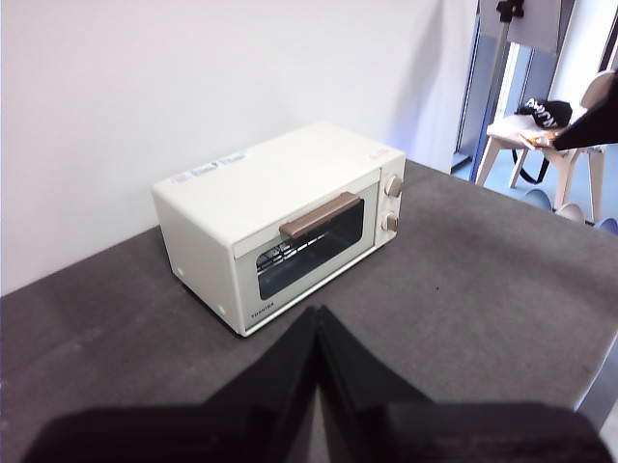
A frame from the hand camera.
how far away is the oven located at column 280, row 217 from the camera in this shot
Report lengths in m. It's 0.581 m away.
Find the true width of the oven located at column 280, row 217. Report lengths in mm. I'd put it at 262 mm.
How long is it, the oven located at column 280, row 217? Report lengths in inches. I make the oven located at column 280, row 217 about 16.1 in.
